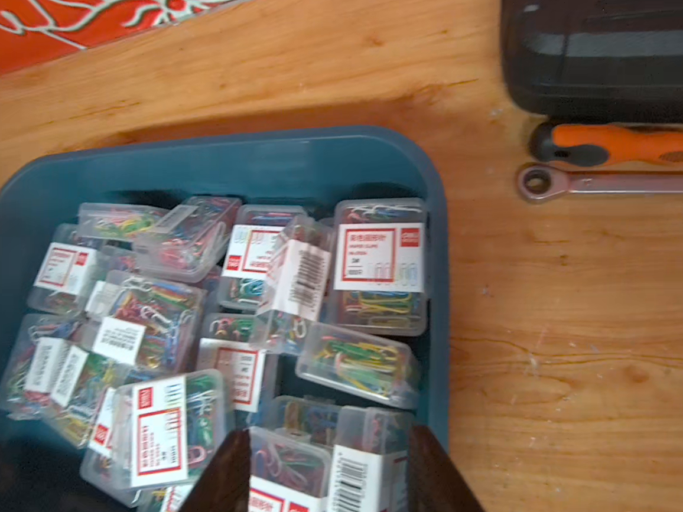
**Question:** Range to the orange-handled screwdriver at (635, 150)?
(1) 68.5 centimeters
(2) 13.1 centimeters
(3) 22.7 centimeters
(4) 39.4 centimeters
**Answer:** (3) 22.7 centimeters

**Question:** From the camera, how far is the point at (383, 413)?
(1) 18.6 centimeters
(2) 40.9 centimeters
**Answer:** (1) 18.6 centimeters

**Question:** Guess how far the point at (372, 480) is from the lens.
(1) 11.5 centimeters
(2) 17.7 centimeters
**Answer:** (2) 17.7 centimeters

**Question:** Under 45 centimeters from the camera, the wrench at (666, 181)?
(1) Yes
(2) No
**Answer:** (1) Yes

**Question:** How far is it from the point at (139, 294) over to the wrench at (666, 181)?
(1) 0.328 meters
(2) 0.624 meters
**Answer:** (1) 0.328 meters

